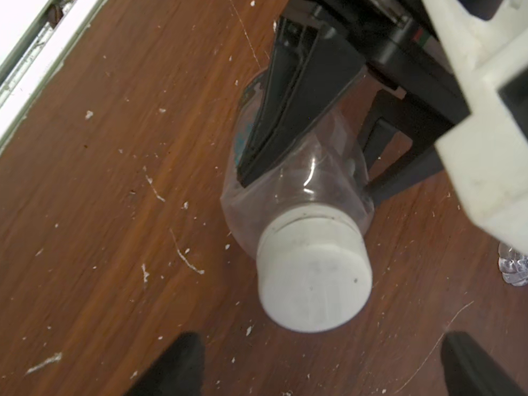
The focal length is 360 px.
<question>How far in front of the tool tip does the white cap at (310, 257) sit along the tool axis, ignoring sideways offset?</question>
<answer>1.2 inches</answer>
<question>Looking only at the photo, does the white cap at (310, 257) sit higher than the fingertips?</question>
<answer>yes</answer>
